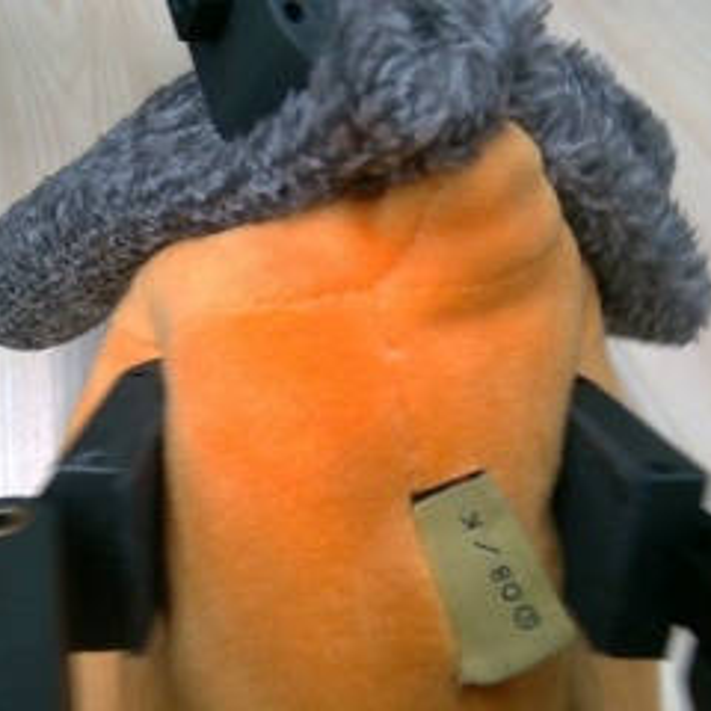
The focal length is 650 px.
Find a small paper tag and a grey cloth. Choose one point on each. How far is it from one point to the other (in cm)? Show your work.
Small paper tag: at (513, 629), depth ≈ 7.1 cm
Grey cloth: at (434, 69), depth ≈ 6.3 cm
Difference across the image ≈ 5.9 cm
Depth difference = 7.1 - 6.3 = 0.8 cm
Total distance = sqrt(difference across the image^2 + depth difference^2) = sqrt(5.9^2 + 0.8^2) = 6.0 cm
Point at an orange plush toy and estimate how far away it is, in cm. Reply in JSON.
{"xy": [439, 226], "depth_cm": 6.7}
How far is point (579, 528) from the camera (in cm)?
7.4
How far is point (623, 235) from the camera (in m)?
0.106
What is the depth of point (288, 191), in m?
0.071
